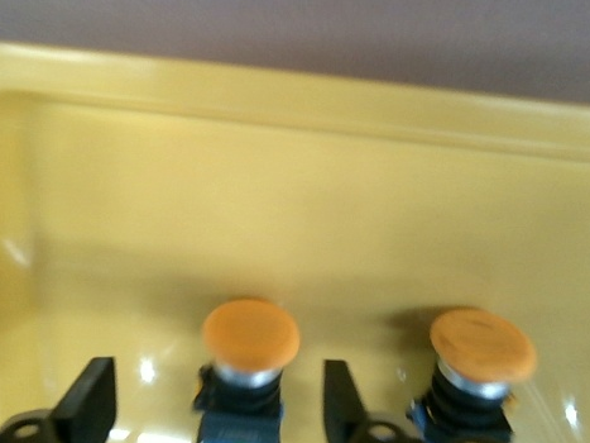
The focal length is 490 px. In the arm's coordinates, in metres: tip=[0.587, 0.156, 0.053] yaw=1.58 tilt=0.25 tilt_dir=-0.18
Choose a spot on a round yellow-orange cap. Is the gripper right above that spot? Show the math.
Round yellow-orange cap: pixel (250, 336)
Going straight down, the gripper lands at: (233, 314)
Offset right in the picture ≈ 0.007 m
Offset up in the picture ≈ -0.005 m
Picture right, in the arm's axes = (cos(yaw), sin(yaw)) = (cos(1.58), sin(1.58)) = (-0.009, 1.000)
Picture up, in the arm's axes = (-sin(yaw), cos(yaw)) = (-1.000, -0.009)
Move = offset right × picture right + offset up × picture up = 0.007 × (-0.009, 1.000) + (-0.005) × (-1.000, -0.009) = (0.005, 0.007) m
Target = tip + move = (0.587, 0.156) + (0.005, 0.007) = (0.592, 0.163) m
Distance to move = √(0.005² + 0.007²) = 0.009 m
Lined up (within 0.02 m)? 0.009 < 0.02, so yes
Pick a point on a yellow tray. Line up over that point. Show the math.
Yellow tray: pixel (108, 196)
Going straight down, the gripper lands at: (233, 314)
Offset right in the picture ≈ -0.051 m
Offset up in the picture ≈ 0.046 m
Picture right, in the arm's axes = (cos(yaw), sin(yaw)) = (cos(1.58), sin(1.58)) = (-0.009, 1.000)
Picture up, in the arm's axes = (-sin(yaw), cos(yaw)) = (-1.000, -0.009)
Move = offset right × picture right + offset up × picture up = -0.051 × (-0.009, 1.000) + 0.046 × (-1.000, -0.009) = (-0.046, -0.051) m
Target = tip + move = (0.587, 0.156) + (-0.046, -0.051) = (0.541, 0.105) m
Distance to move = √((-0.046)² + (-0.051)²) = 0.069 m
Lined up to begin with (within 0.02 m)? 0.069 ≥ 0.02, so no
